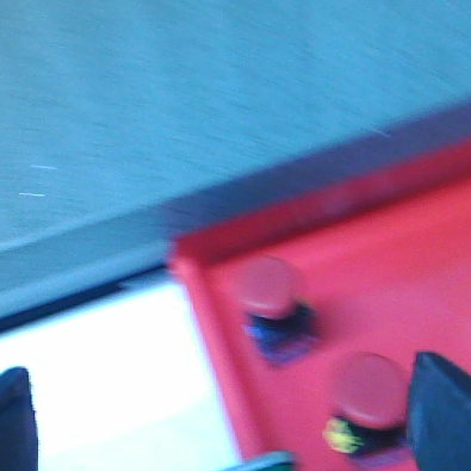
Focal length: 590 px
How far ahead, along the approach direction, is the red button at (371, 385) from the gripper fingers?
0.149 meters
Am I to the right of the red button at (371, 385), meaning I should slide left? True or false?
false
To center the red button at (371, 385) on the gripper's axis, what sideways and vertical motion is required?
right: 0.072 meters, down: 0.096 meters
